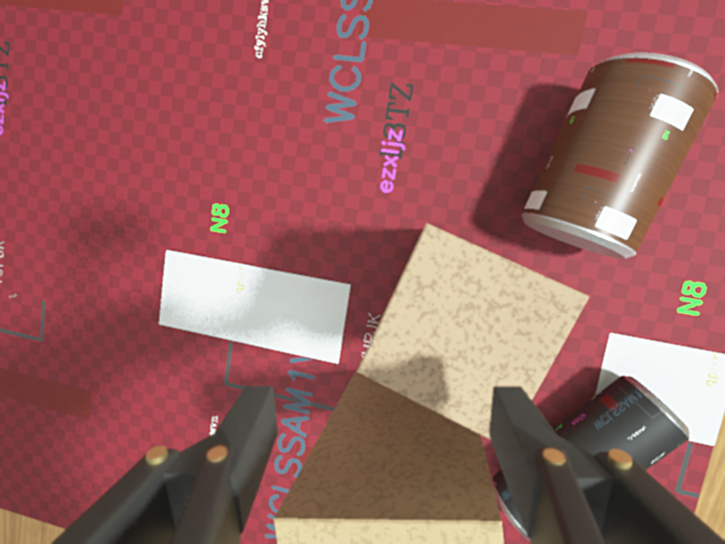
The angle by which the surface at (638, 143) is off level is 3°.
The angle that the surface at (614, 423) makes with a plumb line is 46°.
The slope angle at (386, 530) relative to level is 0°.
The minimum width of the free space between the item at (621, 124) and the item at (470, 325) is 3.1 cm.
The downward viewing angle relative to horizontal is 79°.
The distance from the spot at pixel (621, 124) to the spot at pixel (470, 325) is 16.9 cm.
